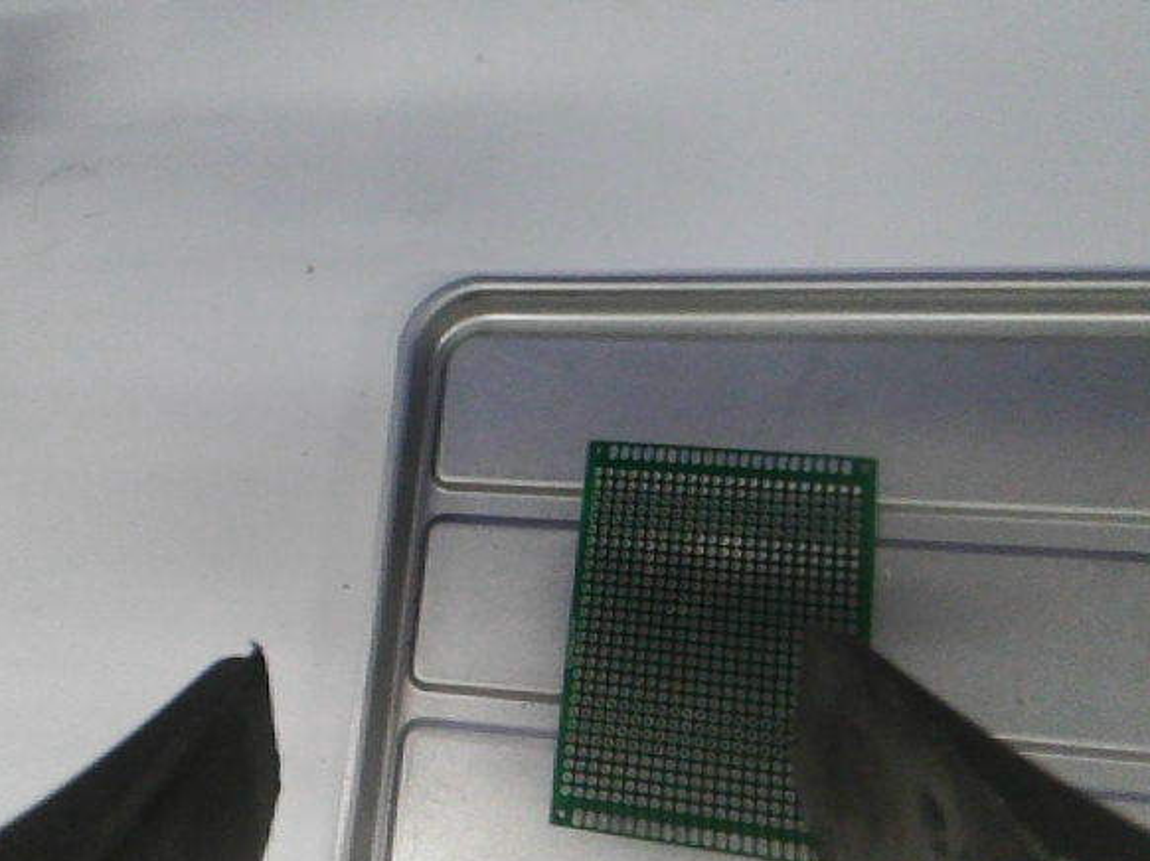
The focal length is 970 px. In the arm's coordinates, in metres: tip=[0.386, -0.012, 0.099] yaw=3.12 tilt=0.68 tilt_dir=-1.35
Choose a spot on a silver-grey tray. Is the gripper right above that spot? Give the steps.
Silver-grey tray: pixel (998, 393)
Going straight down, the gripper lands at: (623, 732)
Offset right in the picture: about 0.082 m
Offset up in the picture: about 0.067 m
Picture right, in the arm's axes = (cos(yaw), sin(yaw)) = (cos(3.12), sin(3.12)) = (-1.000, 0.022)
Picture up, in the arm's axes = (-sin(yaw), cos(yaw)) = (-0.022, -1.000)
Move = offset right * picture right + offset up * picture up = 0.082 * (-1.000, 0.022) + 0.067 * (-0.022, -1.000) = (-0.083, -0.065) m
Target = tip + move = (0.386, -0.012) + (-0.083, -0.065) = (0.303, -0.077) m
Length of the move = sqrt((-0.083)^2 + (-0.065)^2) = 0.105 m
Lined up (within 0.02 m)? 0.105 >= 0.02, so no
